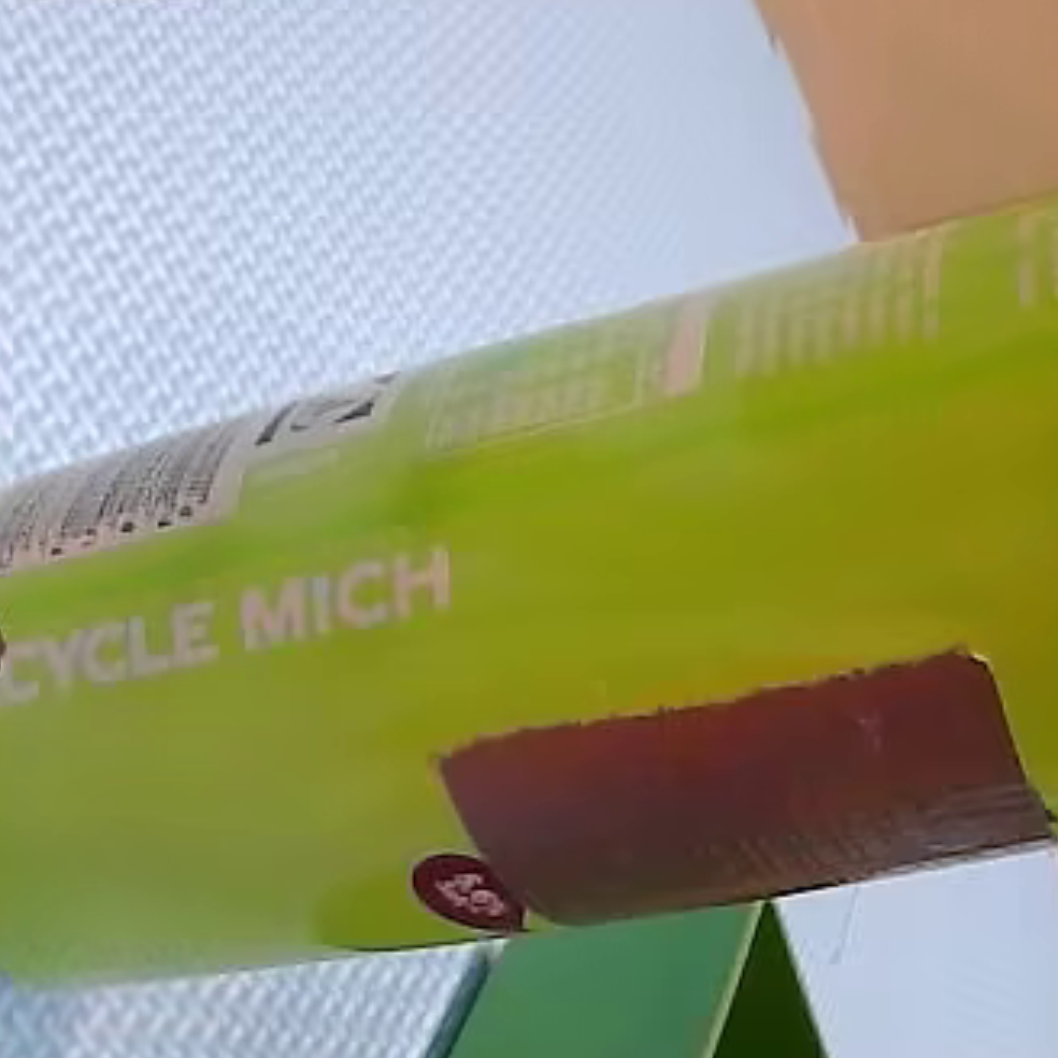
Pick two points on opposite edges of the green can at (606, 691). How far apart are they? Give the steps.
Actual size ≈ 5.3 cm
Opposite edges: (532, 338), (653, 915)
Apparent size = sqrt((653 - 532)^2 + (915 - 338)^2) = 590 px
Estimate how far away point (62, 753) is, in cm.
20.8
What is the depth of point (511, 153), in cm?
41.6
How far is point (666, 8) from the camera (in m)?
0.529
